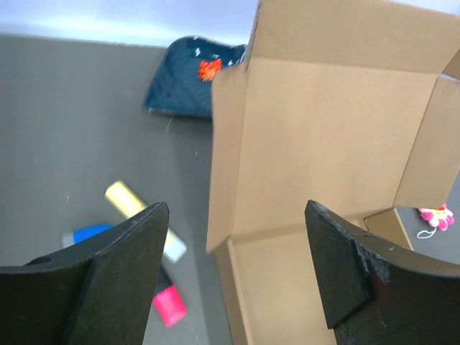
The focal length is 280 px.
Q1. If the camera turned away from the paper box at [338, 113] by mistake, from which edge of the view would the paper box at [338, 113] leave, right or left?
A1. right

Q2. If I rotate the picture 90 degrees clockwise, is the gripper above or below the pink-capped black marker at [168, 302]?
A2. below

Q3. If the pink-capped black marker at [168, 302] were moved across to the opposite side of the gripper, which way would it go in the image, right or left?
A3. right

